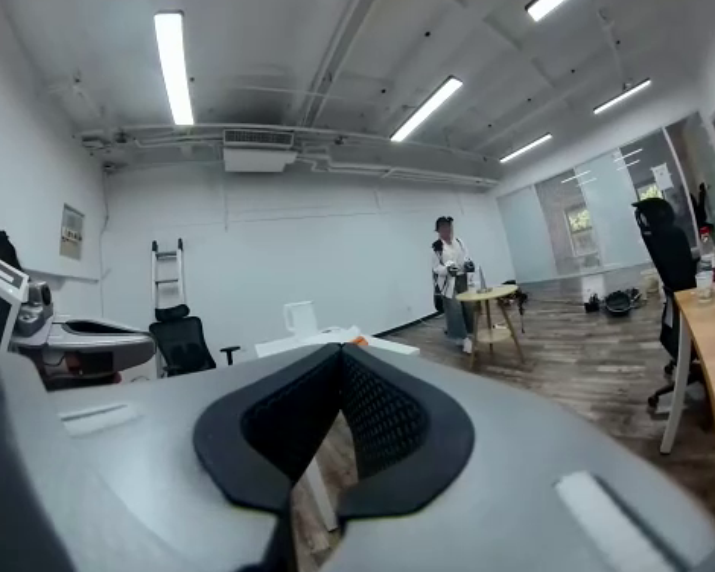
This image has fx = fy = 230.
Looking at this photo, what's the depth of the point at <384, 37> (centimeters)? 153.1 cm
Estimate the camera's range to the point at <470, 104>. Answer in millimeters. 2849 mm
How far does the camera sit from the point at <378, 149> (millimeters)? 3434 mm
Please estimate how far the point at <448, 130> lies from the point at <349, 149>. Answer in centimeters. 211.1 cm
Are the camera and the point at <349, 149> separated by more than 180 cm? Yes
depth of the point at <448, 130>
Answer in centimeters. 359.9 cm
